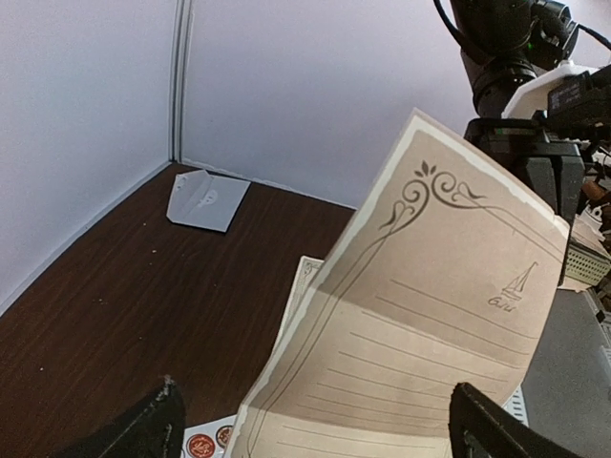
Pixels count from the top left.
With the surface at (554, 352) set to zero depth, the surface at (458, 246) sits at -38.8 centimeters.
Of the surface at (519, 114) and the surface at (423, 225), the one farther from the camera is the surface at (519, 114).
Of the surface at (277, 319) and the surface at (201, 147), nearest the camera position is the surface at (277, 319).
